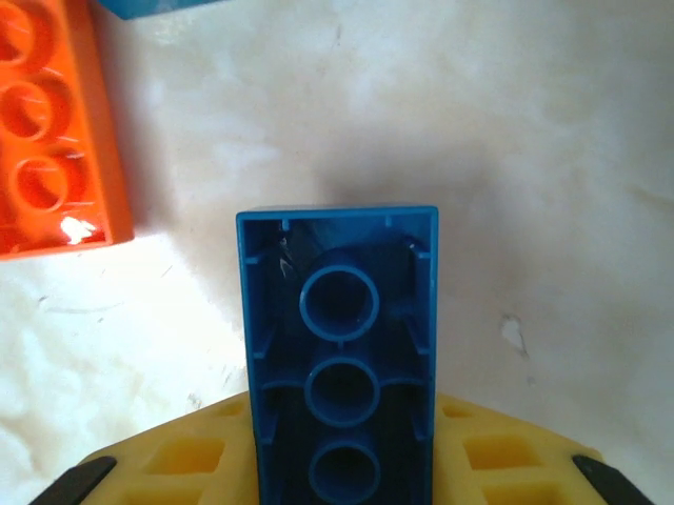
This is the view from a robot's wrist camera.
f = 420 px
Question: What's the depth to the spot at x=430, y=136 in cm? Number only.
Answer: 9.8

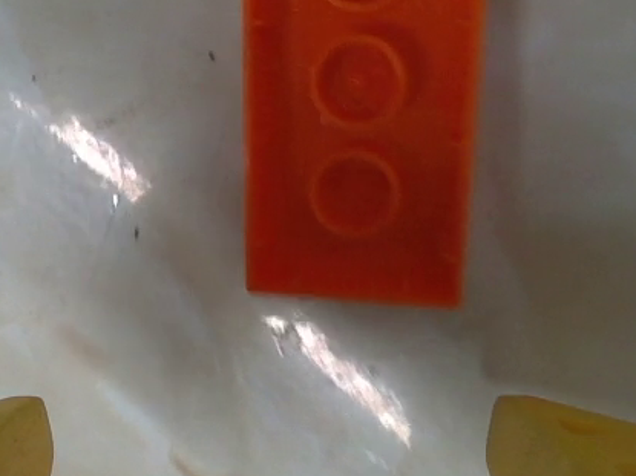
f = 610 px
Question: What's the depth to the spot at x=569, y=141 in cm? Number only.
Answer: 9.4

